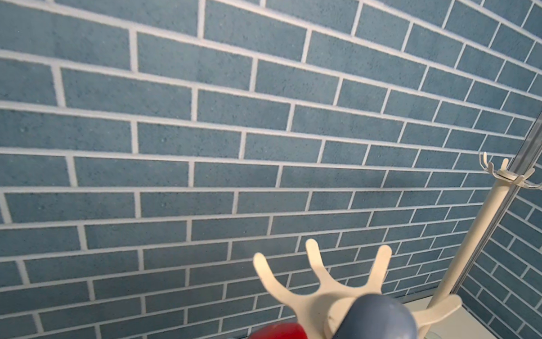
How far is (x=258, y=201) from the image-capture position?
1.519ft

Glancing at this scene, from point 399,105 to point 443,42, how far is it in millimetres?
104

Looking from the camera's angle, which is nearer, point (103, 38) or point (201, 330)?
point (103, 38)

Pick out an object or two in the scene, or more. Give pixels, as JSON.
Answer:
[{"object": "loaded rack", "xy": [318, 308]}]

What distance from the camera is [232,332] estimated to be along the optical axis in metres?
0.558

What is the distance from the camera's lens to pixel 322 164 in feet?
1.573

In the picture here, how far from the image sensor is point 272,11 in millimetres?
369

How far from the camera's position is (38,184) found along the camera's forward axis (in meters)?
0.353

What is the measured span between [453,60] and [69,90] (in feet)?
1.717

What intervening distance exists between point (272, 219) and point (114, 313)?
0.867 ft

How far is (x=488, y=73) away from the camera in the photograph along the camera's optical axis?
537 millimetres

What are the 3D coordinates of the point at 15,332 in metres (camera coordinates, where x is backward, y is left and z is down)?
(-0.405, 0.328, 0.199)

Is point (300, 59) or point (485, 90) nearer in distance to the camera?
point (300, 59)

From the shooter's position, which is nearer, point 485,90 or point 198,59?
point 198,59

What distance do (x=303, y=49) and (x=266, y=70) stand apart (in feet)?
0.174

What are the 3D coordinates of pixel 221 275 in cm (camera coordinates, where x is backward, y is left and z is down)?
(-49.3, 8.1, 16.6)

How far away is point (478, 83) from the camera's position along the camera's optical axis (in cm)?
53.8

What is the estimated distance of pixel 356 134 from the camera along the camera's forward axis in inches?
18.94
